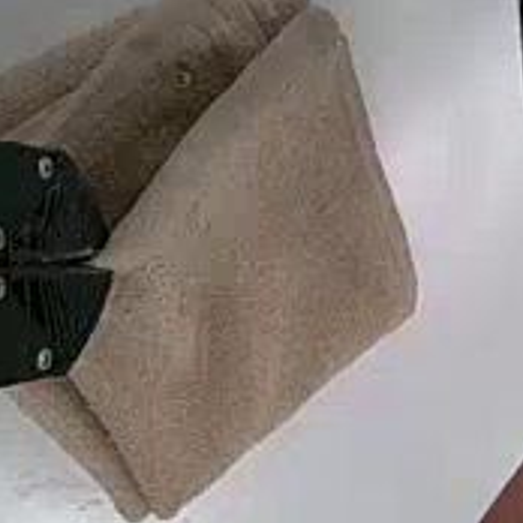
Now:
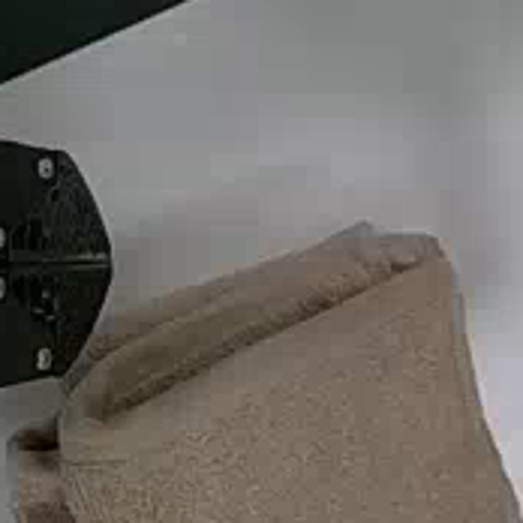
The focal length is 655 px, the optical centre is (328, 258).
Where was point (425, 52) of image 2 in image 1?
out of view
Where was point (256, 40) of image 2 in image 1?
out of view
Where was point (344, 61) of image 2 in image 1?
out of view
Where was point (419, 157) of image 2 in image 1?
out of view
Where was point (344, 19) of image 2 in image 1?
out of view
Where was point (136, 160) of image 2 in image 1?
out of view
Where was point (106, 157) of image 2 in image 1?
out of view
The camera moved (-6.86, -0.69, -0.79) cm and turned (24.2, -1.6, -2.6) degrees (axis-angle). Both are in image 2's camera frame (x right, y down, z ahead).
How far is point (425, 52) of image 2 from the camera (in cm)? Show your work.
Match in image 1: out of view, so can't triangulate
Depth ≈ 34.7 cm
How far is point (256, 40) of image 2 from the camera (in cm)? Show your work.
Match in image 1: out of view, so can't triangulate
Depth ≈ 29.1 cm
